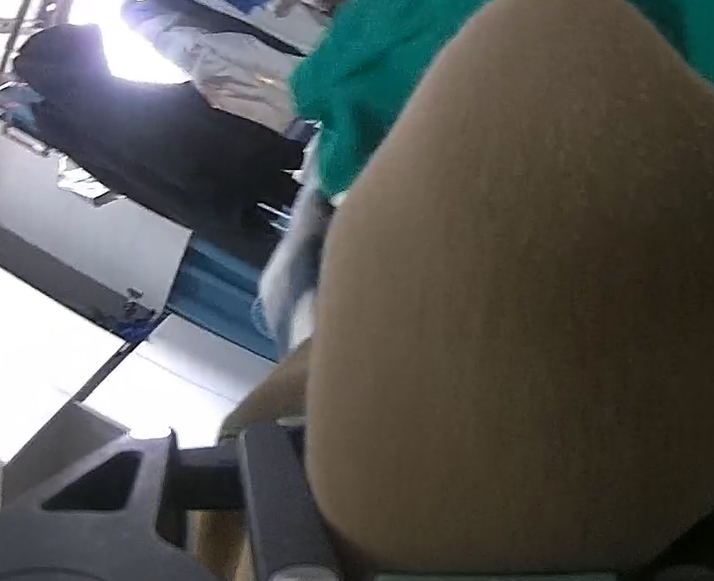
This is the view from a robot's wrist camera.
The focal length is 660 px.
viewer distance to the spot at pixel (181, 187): 1.50 metres.
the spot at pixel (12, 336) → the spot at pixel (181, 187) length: 0.82 metres.
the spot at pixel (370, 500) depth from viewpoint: 0.07 metres.
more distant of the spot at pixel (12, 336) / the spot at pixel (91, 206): The spot at pixel (91, 206).
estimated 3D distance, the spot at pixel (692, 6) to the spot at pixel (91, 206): 2.53 metres.
